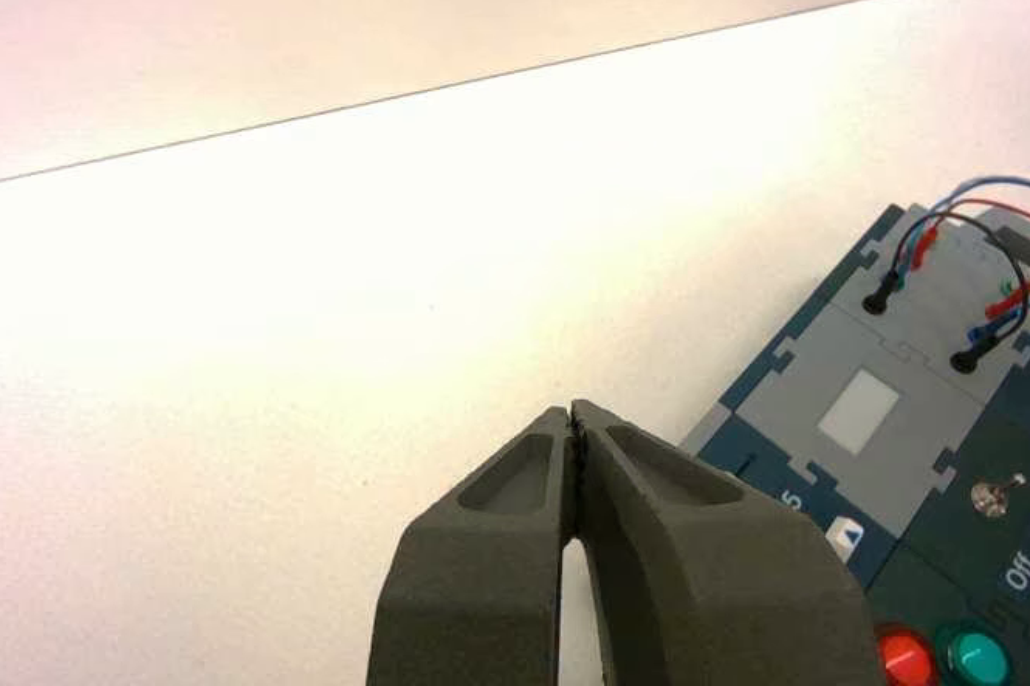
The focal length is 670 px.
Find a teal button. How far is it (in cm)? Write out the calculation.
Position in the image: (976, 654)
Opposite edges: (948, 658), (1007, 658)
Span in pixels = 1007 - 948 = 59 px
Physical span ≈ 2.6 cm
Depth = focal length · physical span / span in pixels = 670 · 2.6 / 59 = 29.5 cm
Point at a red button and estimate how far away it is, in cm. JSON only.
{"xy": [906, 658], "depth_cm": 29.7}
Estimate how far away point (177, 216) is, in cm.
55.6
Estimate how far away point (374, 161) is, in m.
0.584
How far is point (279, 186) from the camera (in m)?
0.571
